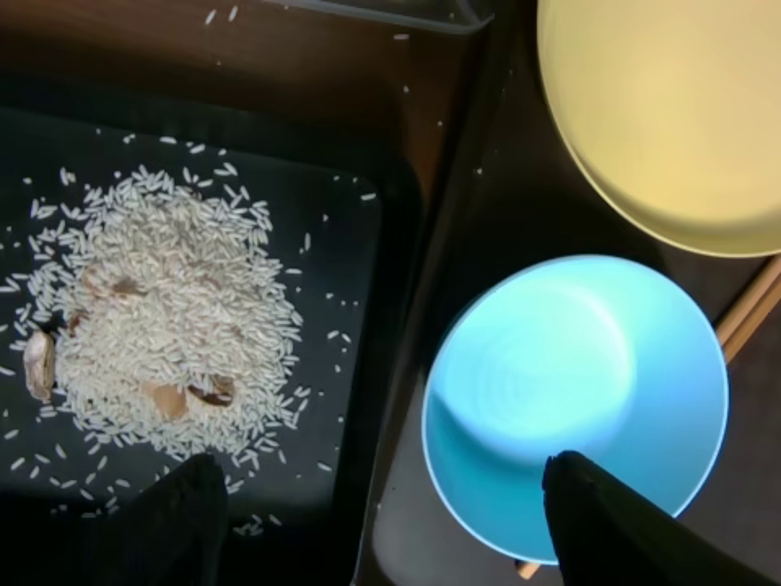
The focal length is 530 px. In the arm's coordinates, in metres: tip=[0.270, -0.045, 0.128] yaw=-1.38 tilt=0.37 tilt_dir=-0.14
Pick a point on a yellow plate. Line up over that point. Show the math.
Yellow plate: pixel (723, 98)
Spot straight below the gripper: (339, 339)
Error right in the picture ≈ 0.171 m
Error up in the picture ≈ 0.109 m
Picture right, in the arm's axes = (cos(yaw), sin(yaw)) = (cos(-1.38), sin(-1.38)) = (0.190, -0.982)
Picture up, in the arm's axes = (-sin(yaw), cos(yaw)) = (0.982, 0.190)
Move = error right * picture right + error up * picture up = 0.171 * (0.190, -0.982) + 0.109 * (0.982, 0.190) = (0.140, -0.147) m
Target = tip + move = (0.270, -0.045) + (0.140, -0.147) = (0.410, -0.192) m
Length of the move = sqrt(0.140^2 + (-0.147)^2) = 0.203 m
Lined up before moving (within 0.02 m)? 0.203 >= 0.02, so no
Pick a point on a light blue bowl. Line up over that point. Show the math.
Light blue bowl: pixel (578, 368)
Spot straight below the gripper: (339, 339)
Error right in the picture ≈ 0.109 m
Error up in the picture ≈ -0.014 m
Picture right, in the arm's axes = (cos(yaw), sin(yaw)) = (cos(-1.38), sin(-1.38)) = (0.190, -0.982)
Picture up, in the arm's axes = (-sin(yaw), cos(yaw)) = (0.982, 0.190)
Move = error right * picture right + error up * picture up = 0.109 * (0.190, -0.982) + (-0.014) * (0.982, 0.190) = (0.007, -0.110) m
Target = tip + move = (0.270, -0.045) + (0.007, -0.110) = (0.277, -0.155) m
Length of the move = sqrt(0.007^2 + (-0.110)^2) = 0.110 m
Lined up before moving (within 0.02 m)? 0.110 >= 0.02, so no
